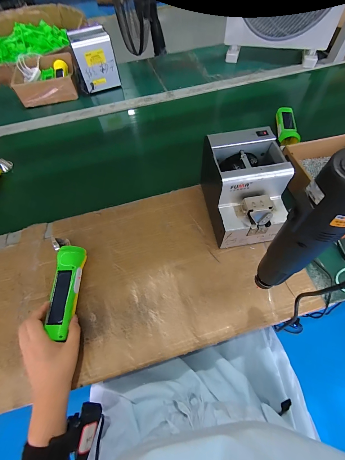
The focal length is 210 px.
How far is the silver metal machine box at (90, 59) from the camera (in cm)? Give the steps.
Endpoints: (86, 26), (104, 90)
True size ≈ 23.2 cm
Size in the image = √((104 − 86)² + (90 − 26)²) = 66 px
Distance from the camera = focal length × true size ÷ size in the image = 210 × 23.2 ÷ 66 = 73.8 cm
